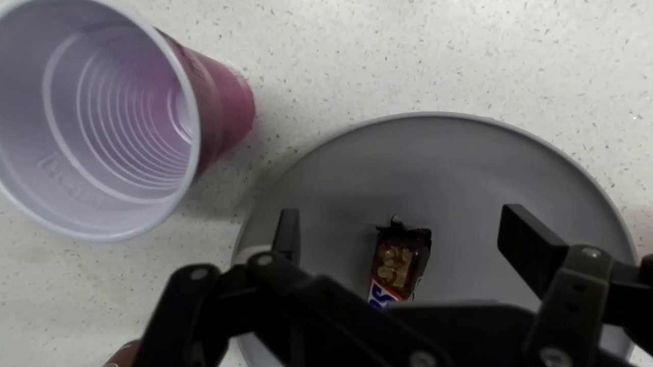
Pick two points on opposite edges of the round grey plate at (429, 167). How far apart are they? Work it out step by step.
Real size ≈ 22.1 cm
Edge pixels: (263, 195), (622, 220)
Size in the image = sqrt((622 - 263)^2 + (220 - 195)^2) = 360 px
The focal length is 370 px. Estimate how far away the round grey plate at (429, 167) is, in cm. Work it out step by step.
Distance from the camera = focal length * real size / size in the image = 370 * 22.1 / 360 = 22.7 cm
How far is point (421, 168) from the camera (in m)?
0.239
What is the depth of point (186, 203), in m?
0.268
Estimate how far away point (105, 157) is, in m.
0.188
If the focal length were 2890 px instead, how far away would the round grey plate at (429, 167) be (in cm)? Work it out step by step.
Distance from the camera = focal length * real size / size in the image = 2890 * 22.1 / 360 = 177.4 cm
